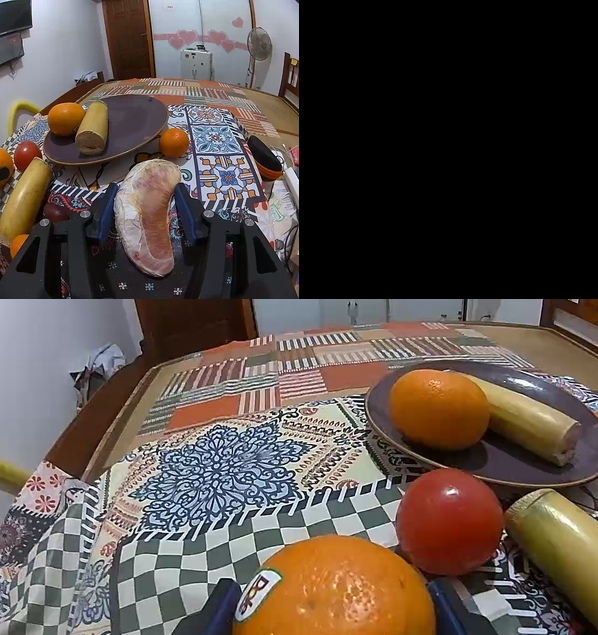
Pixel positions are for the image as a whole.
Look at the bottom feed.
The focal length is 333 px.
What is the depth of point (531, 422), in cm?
18.1
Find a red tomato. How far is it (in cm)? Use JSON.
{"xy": [449, 520], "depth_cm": 12.6}
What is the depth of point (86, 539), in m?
0.20
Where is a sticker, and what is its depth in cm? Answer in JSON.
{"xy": [258, 595], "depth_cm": 9.3}
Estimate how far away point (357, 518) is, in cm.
18.4
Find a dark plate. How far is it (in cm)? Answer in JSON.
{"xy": [498, 469], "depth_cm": 18.9}
